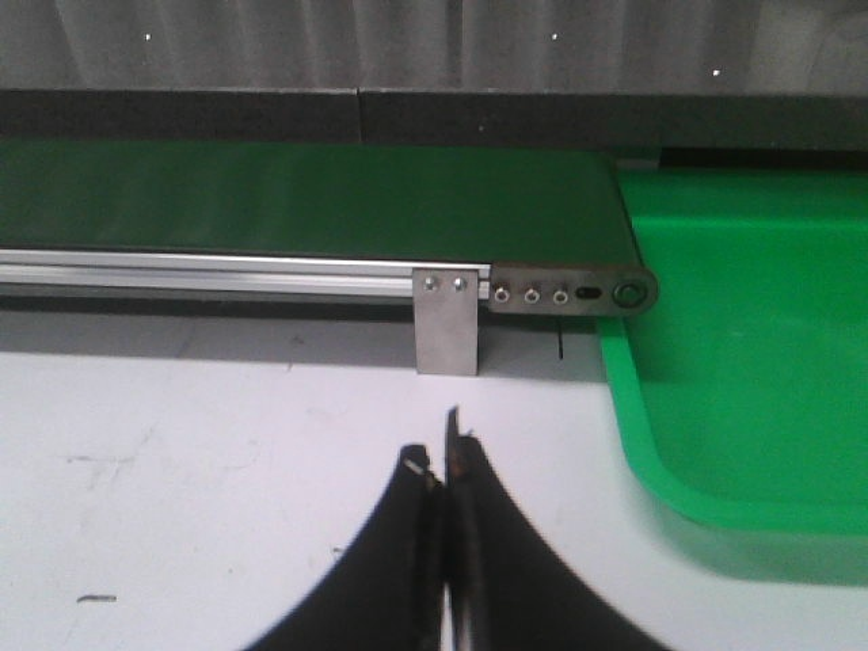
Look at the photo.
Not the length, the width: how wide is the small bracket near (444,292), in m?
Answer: ~0.032 m
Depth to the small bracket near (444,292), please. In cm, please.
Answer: ~33.8 cm
